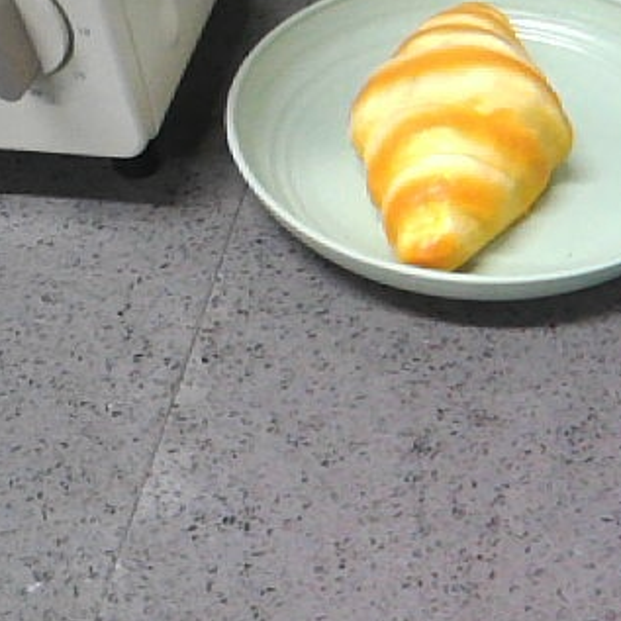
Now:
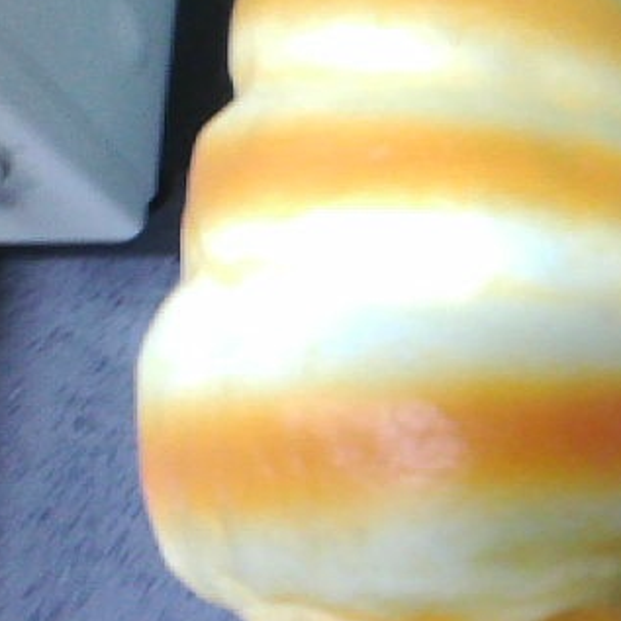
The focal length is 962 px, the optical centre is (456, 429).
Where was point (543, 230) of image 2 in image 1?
out of view
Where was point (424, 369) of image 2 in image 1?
out of view
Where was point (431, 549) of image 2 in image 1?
out of view
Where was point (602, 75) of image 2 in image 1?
out of view
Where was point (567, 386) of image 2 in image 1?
out of view
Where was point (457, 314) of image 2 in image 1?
out of view
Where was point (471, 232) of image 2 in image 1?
out of view
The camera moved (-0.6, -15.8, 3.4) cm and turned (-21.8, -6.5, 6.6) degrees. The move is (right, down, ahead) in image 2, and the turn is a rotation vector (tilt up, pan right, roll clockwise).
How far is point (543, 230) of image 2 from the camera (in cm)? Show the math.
In image 1: out of view, so can't triangulate
Depth by eye ≈ 7.6 cm
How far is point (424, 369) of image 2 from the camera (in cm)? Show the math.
In image 1: out of view, so can't triangulate
Depth by eye ≈ 7.3 cm
